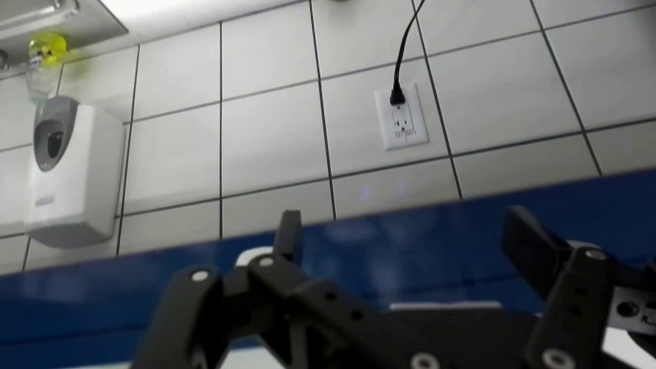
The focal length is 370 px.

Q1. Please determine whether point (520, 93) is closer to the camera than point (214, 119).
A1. Yes

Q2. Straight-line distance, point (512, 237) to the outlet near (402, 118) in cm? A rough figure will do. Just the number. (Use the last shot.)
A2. 52

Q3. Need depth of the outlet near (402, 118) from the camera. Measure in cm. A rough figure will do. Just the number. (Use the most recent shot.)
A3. 65

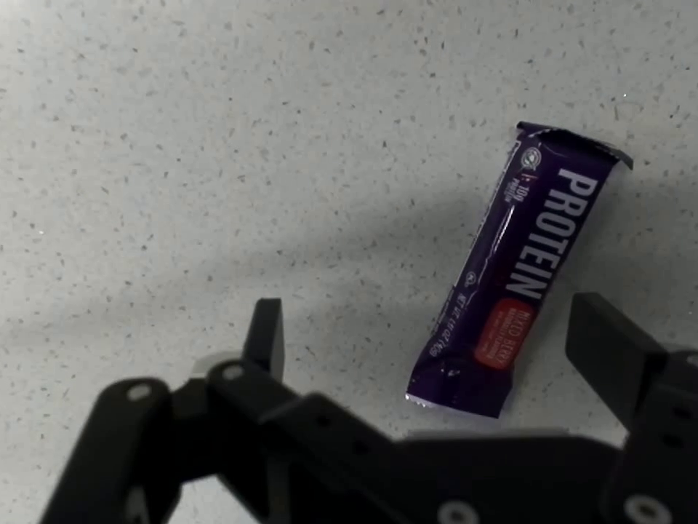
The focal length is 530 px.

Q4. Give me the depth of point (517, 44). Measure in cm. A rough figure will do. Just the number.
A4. 22

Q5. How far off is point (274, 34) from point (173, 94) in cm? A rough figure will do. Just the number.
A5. 5

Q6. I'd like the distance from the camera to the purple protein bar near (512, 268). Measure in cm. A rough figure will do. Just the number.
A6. 24

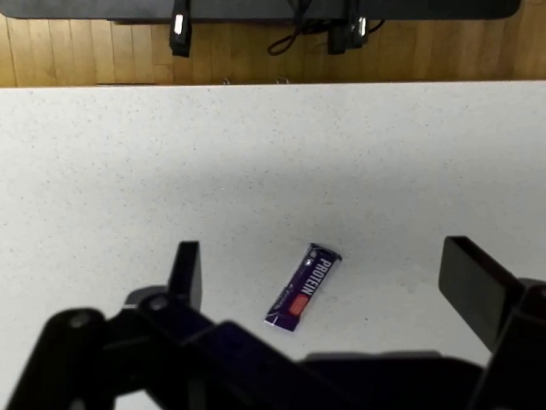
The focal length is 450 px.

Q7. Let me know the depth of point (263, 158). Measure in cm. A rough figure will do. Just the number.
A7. 59

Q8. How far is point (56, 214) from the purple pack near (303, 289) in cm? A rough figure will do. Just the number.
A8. 35

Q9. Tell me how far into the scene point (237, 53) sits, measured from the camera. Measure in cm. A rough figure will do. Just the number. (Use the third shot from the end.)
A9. 78

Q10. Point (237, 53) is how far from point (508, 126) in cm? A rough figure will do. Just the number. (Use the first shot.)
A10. 54

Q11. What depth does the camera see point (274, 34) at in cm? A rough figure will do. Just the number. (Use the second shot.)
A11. 22

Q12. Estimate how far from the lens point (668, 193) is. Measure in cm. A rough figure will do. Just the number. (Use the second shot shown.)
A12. 24

